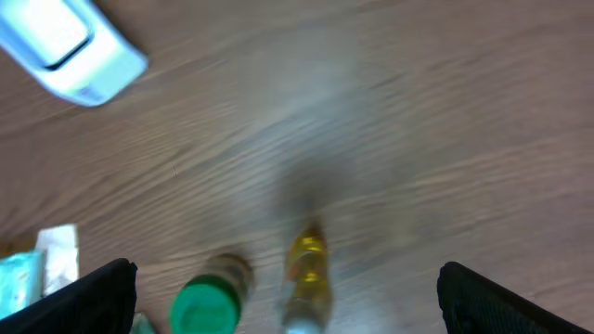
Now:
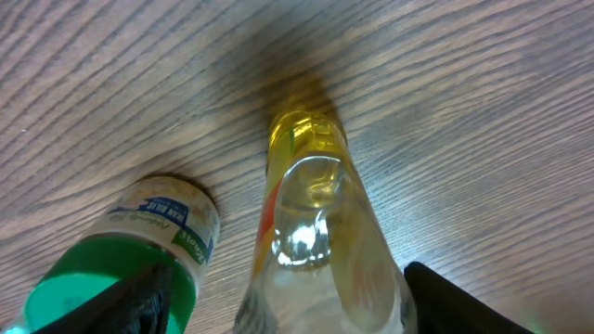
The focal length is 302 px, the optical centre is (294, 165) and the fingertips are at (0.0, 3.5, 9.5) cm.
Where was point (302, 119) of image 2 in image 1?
[307, 237]
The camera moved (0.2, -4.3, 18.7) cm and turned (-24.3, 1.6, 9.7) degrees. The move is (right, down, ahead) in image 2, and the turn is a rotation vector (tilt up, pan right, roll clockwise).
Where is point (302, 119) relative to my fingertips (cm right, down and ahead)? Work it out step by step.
Match in image 1: (307, 237)
Lens distortion: small, but the parallax is too slight for a reliable depth
Depth ≈ 16.8 cm
Right of the camera = (x - centre x) × depth / focal length = (302 - 294) × 16.8 / 302 = 0.4 cm
Down from the camera = (y - centre y) × depth / focal length = (119 - 165) × 16.8 / 302 = -2.6 cm
From the fingertips = (right, down, depth) - fingertips = (0.4, -2.6, 16.8) - (0.0, 3.5, 9.5) = (0.4, -6.1, 7.3) cm
Is that point where the fingertips would close? no
